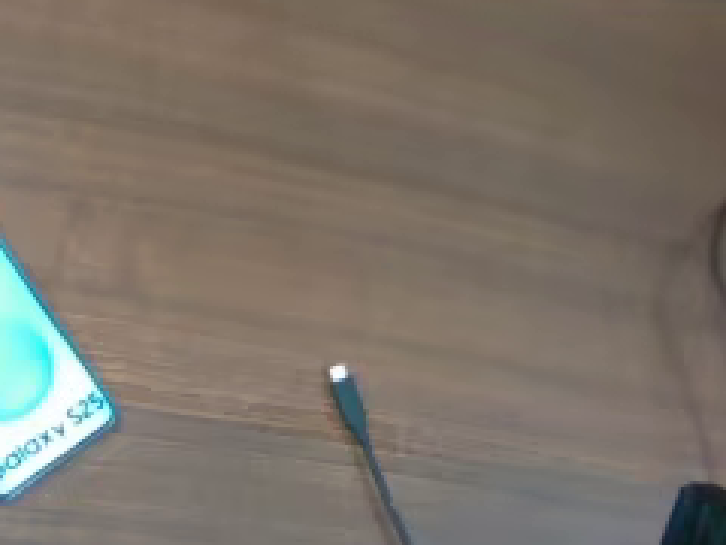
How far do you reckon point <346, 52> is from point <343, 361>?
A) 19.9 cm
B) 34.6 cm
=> A)
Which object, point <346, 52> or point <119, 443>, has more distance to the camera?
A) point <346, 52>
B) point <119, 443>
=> A)
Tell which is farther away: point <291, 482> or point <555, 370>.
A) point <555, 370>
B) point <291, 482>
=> A)
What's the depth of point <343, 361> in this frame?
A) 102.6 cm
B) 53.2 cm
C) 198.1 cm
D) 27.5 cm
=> B)
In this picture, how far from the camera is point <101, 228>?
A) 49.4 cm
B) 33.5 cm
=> A)
